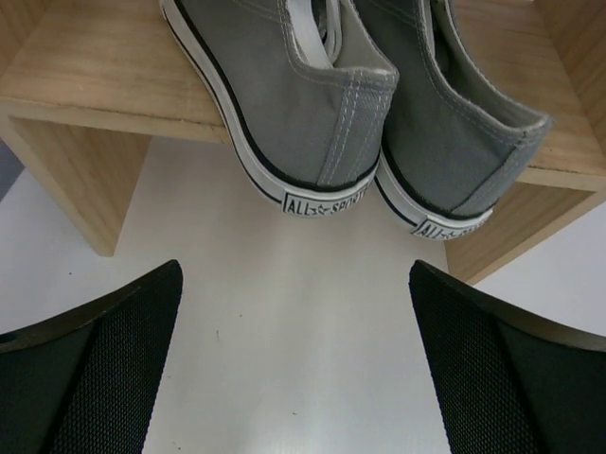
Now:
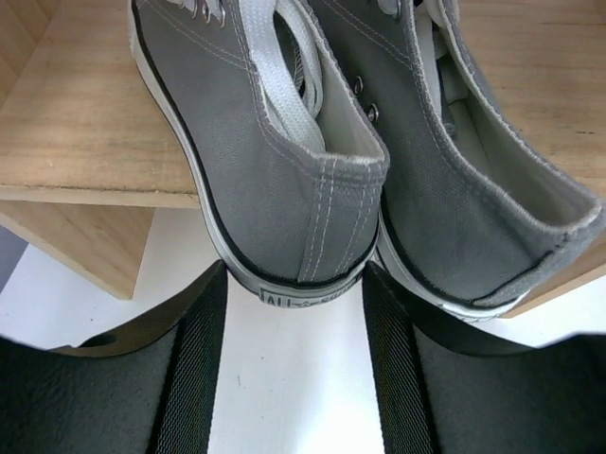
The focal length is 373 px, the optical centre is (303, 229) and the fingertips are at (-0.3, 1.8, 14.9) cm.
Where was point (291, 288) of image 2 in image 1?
[310, 191]
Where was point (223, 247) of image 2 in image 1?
[253, 161]
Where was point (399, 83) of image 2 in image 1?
[404, 40]
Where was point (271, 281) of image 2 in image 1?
[295, 185]
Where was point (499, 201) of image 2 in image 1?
[479, 116]
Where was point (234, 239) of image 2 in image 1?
[264, 152]
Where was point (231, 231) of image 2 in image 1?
[261, 145]
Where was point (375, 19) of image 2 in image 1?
out of view
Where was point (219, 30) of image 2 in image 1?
out of view
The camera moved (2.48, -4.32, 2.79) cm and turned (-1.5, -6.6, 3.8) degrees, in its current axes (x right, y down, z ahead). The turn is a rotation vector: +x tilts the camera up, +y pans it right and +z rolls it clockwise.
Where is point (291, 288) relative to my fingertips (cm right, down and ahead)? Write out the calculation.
Same point in image 1: (310, 191)
Lens distortion: small
Without the rotation = (310, 191) rotated by (1.5, 6.6, -3.8) degrees = (350, 179)
Shift in y = 179 - 288 = -109 px
Pixels from centre = 179 - 229 = -50 px
Depth = (focal length · move down - pixels from centre · move ahead) / shift = (373 · (-4.32) - (-50) · 2.79) / (-109) = (-1611.36 - (-139.5)) / (-109) = -1471.86 / (-109) = 13.5 cm
Right of the camera = (x - centre x) · depth / focal length = (291 - 303) · 13.5 / 373 = -0.4 cm
Down from the camera = (y - centre y) · depth / focal length = (288 - 229) · 13.5 / 373 = 2.1 cm
Offset = (right, down, depth) - fingertips = (-0.4, 2.1, 13.5) - (-0.3, 1.8, 14.9) = (-0.1, 0.3, -1.4) cm
Between the fingers? yes
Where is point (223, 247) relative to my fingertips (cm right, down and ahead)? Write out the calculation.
Same point in image 1: (253, 161)
Lens distortion: small
Without the rotation = (253, 161) rotated by (1.5, 6.6, -3.8) degrees = (291, 154)
Shift in y = 154 - 247 = -93 px
Pixels from centre = 154 - 229 = -75 px
Depth = (focal length · move down - pixels from centre · move ahead) / shift = (373 · (-4.32) - (-75) · 2.79) / (-93) = (-1611.36 - (-209.25)) / (-93) = -1402.11 / (-93) = 15.1 cm
Right of the camera = (x - centre x) · depth / focal length = (223 - 303) · 15.1 / 373 = -3.2 cm
Down from the camera = (y - centre y) · depth / focal length = (247 - 229) · 15.1 / 373 = 0.7 cm
Offset = (right, down, depth) - fingertips = (-3.2, 0.7, 15.1) - (-0.3, 1.8, 14.9) = (-2.9, -1.1, 0.2) cm
Between the fingers? maybe
